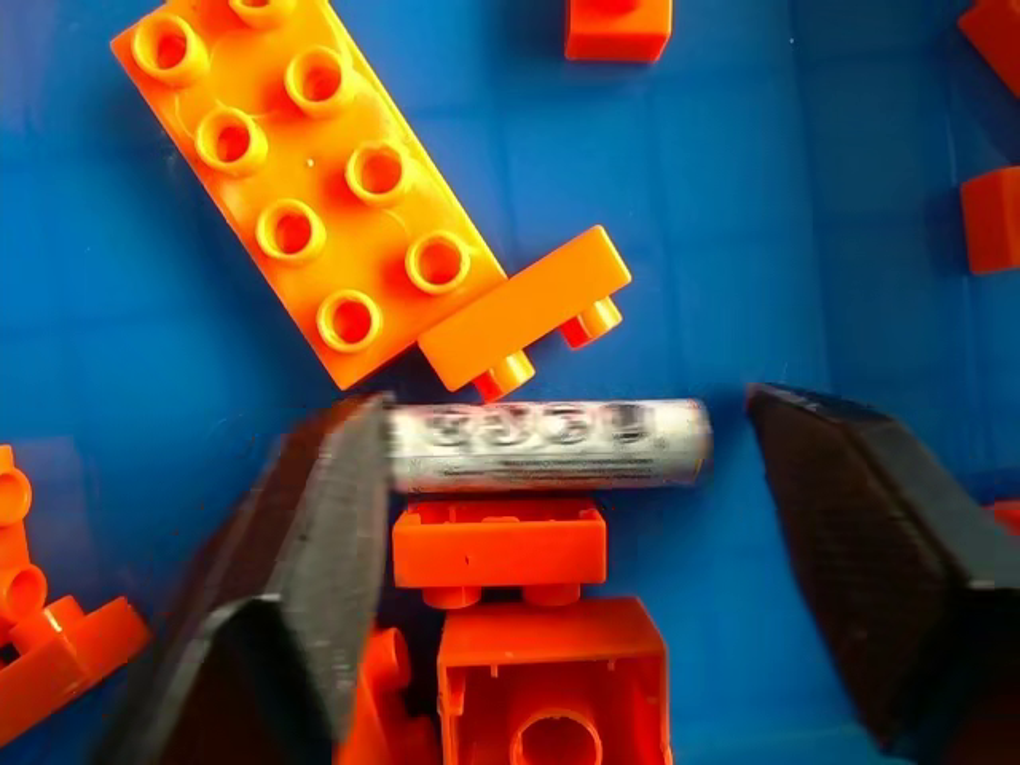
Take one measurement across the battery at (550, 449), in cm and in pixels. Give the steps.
Real size ≈ 1.4 cm
Opposite edges: (549, 402), (551, 490)
Size in the image = sqrt((551 - 549)^2 + (490 - 402)^2) = 88 px
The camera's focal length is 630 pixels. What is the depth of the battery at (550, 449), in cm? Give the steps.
Depth = focal length * real size / size in the image = 630 * 1.4 / 88 = 10.0 cm
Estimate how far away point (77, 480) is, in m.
0.11
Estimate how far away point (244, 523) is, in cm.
6.6
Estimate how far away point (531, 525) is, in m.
0.10
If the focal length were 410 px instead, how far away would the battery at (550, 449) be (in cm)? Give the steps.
Depth = focal length * real size / size in the image = 410 * 1.4 / 88 = 6.5 cm
